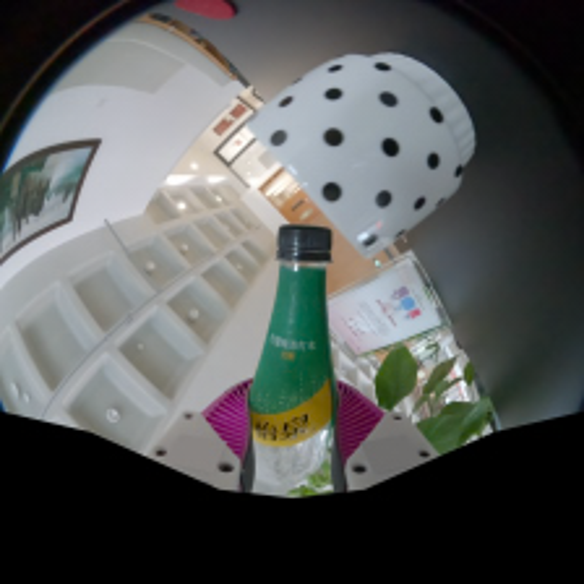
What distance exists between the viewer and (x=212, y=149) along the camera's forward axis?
6820 mm

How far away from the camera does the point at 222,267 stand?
4743 millimetres

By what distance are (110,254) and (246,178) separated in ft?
19.562

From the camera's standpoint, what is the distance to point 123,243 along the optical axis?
106.46 inches

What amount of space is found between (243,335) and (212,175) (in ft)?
16.967

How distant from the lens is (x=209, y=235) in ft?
17.479

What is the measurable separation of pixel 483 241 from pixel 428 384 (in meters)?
0.763

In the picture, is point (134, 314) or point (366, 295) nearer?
point (366, 295)

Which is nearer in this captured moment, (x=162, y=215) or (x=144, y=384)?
(x=144, y=384)

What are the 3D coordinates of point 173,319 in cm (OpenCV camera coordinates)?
(-166.5, 39.2, 287.1)

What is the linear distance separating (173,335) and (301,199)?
6.003 metres

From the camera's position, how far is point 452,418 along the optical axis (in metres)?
0.404

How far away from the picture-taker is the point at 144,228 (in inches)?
127.84

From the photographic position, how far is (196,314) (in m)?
3.574

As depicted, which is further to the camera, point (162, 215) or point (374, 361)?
point (374, 361)

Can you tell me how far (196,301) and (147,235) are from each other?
1478 mm

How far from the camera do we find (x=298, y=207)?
734.8 cm

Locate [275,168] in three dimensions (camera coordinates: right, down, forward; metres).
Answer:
(-0.584, -4.154, 6.893)

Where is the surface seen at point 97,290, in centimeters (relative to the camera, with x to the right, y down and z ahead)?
(-267.8, -0.9, 224.8)

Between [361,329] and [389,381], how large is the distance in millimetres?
300

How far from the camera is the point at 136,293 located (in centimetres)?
268.0

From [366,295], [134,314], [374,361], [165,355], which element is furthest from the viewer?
[374,361]

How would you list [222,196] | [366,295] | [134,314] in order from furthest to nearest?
[222,196], [134,314], [366,295]
